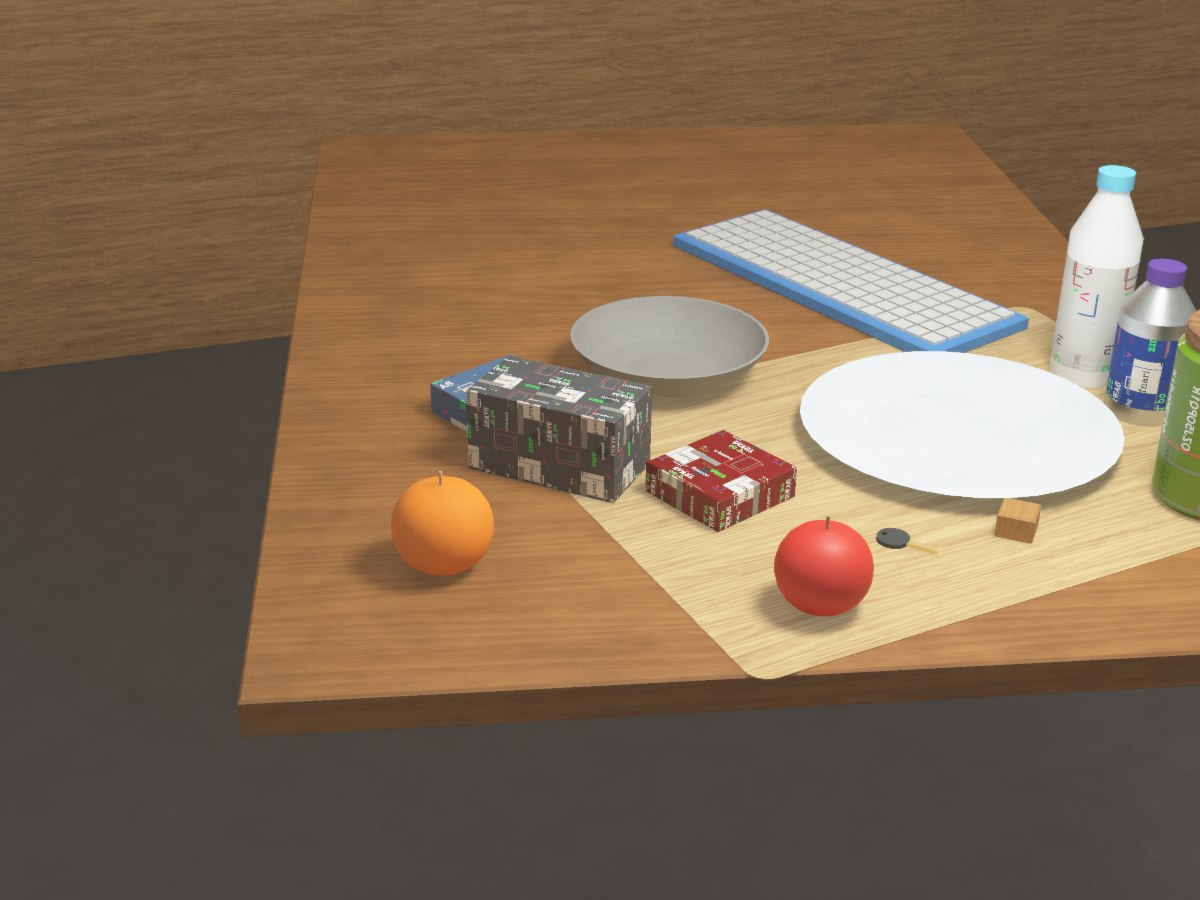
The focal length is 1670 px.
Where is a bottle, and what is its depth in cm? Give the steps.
Position in the image: (1148, 345)
Opposite edges: (1124, 421), (1172, 260)
Size in the image = sqrt((1172 - 1124)**2 + (421 - 260)**2) = 168 px
Real size ~ 13.8 cm
Distance from the camera = focal length * real size / size in the image = 1670 * 13.8 / 168 = 137.2 cm
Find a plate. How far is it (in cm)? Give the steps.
Position in the image: (962, 424)
Opposite edges: (800, 410), (1123, 438)
Size in the image = sqrt((1123 - 800)**2 + (438 - 410)**2) = 324 px
Real size ~ 25.7 cm
Distance from the camera = focal length * real size / size in the image = 1670 * 25.7 / 324 = 132.5 cm
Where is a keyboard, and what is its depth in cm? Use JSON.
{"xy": [851, 284], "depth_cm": 160.6}
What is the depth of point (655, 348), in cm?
150.0
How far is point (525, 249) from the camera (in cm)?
172.3
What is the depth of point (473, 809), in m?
2.22
